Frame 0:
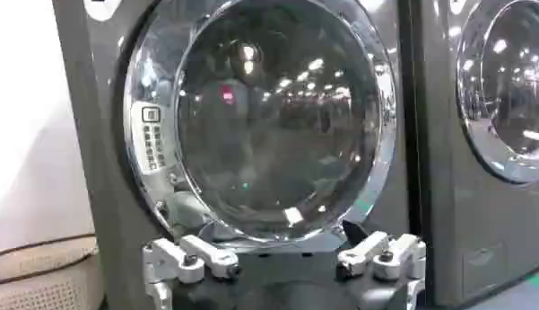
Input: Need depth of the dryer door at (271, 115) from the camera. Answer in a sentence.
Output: I'd estimate 58.9 centimeters.
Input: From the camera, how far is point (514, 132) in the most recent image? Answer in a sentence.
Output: The camera is 80.7 centimeters from point (514, 132) in the most recent image.
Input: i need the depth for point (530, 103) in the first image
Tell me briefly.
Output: 83.3 centimeters from the camera.
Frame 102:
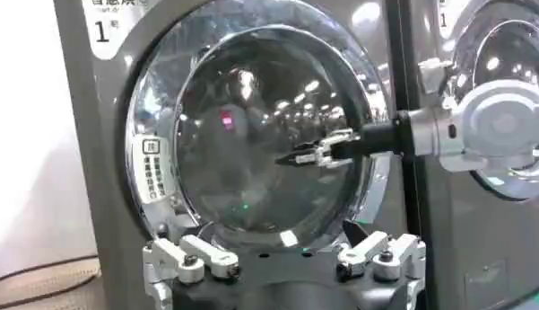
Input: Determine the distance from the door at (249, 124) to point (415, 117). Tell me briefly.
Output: Roughly 31.9 centimeters.
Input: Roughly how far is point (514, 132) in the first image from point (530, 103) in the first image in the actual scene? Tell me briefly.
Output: Approximately 10.7 centimeters.
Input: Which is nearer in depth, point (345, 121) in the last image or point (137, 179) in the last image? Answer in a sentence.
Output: Point (137, 179) in the last image is closer.
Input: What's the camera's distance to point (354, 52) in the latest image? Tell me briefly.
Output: 58.4 centimeters, roughly.
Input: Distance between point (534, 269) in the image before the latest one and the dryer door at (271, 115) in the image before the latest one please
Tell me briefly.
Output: Approximately 83.5 centimeters.
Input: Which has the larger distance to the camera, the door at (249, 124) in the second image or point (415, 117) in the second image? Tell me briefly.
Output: Probably the door at (249, 124) in the second image.
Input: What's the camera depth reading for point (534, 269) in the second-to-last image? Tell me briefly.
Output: Approximately 80.4 centimeters.
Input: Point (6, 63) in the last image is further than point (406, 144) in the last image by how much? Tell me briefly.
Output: 67.4 centimeters behind.
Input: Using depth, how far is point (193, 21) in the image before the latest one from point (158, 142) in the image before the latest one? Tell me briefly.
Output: Approximately 19.8 centimeters.
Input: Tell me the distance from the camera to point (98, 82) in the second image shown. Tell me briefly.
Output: Roughly 46.1 centimeters from the viewpoint.
